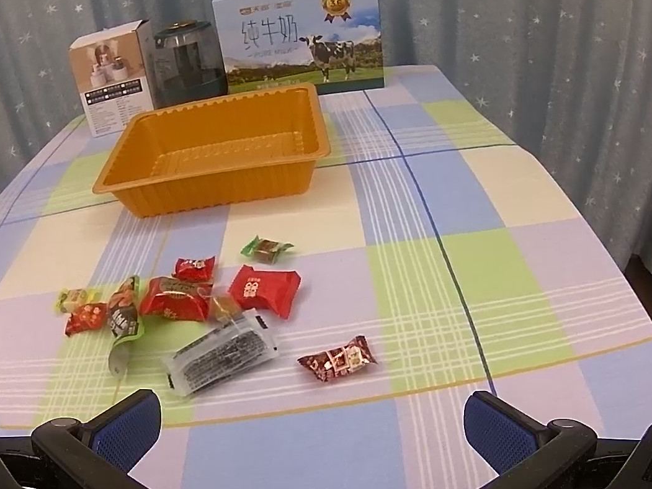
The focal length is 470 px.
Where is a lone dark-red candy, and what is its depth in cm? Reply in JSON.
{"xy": [337, 358], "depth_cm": 33.0}
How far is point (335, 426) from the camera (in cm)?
30.7
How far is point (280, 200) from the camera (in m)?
0.53
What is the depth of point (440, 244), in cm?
43.6
